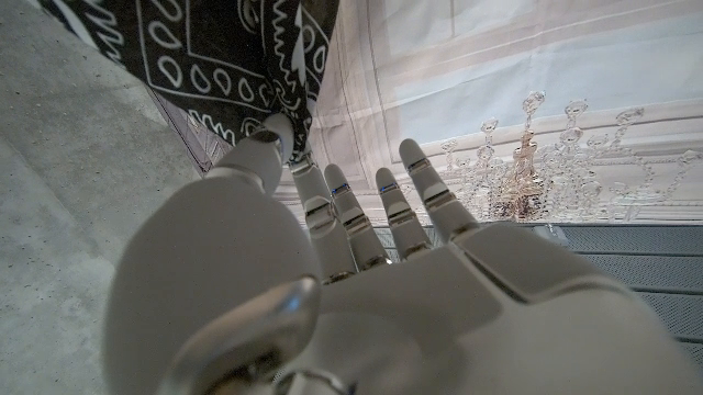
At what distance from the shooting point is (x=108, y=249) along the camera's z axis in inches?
22.19

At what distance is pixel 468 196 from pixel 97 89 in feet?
2.671

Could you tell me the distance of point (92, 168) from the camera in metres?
0.540

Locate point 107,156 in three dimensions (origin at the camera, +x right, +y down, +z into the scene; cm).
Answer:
(-55.2, -10.1, 56.5)

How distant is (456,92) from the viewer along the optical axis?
0.329 meters

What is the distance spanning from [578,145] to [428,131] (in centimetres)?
20.4

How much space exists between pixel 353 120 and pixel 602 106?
0.321 metres

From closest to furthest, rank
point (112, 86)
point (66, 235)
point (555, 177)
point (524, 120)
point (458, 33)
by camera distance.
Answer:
1. point (458, 33)
2. point (524, 120)
3. point (555, 177)
4. point (66, 235)
5. point (112, 86)

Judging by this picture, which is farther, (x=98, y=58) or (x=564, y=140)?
(x=98, y=58)

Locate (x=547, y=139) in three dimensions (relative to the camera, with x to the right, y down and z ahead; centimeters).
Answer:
(28.6, -8.4, 34.8)

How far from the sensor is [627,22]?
0.826 ft

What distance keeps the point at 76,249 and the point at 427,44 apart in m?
0.748

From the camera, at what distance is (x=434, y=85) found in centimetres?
32.9

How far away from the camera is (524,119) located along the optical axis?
1.097 ft

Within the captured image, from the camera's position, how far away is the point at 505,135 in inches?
13.85

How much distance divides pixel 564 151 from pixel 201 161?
0.739m

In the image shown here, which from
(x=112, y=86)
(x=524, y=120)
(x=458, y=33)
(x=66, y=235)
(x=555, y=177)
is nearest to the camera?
(x=458, y=33)

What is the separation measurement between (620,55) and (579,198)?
0.194 meters

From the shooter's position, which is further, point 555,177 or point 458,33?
point 555,177

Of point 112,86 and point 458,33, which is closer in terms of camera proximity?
point 458,33

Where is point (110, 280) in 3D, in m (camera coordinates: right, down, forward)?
(-0.544, 0.162, 0.565)

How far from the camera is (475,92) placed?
12.79 inches

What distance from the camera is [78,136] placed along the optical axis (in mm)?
520
